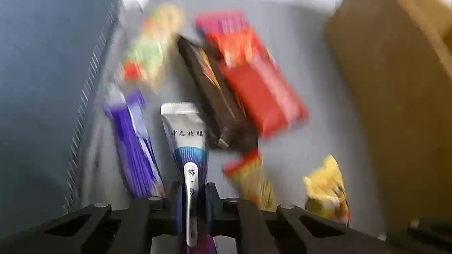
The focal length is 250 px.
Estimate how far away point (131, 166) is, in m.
0.176
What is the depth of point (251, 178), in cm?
18.9
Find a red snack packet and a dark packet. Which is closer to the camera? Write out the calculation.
Red snack packet: at (271, 103), depth ≈ 21.4 cm
Dark packet: at (230, 130), depth ≈ 19.1 cm
Compare the depths: 19.1 < 21.4
Closer to the camera: dark packet
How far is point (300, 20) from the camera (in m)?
0.301
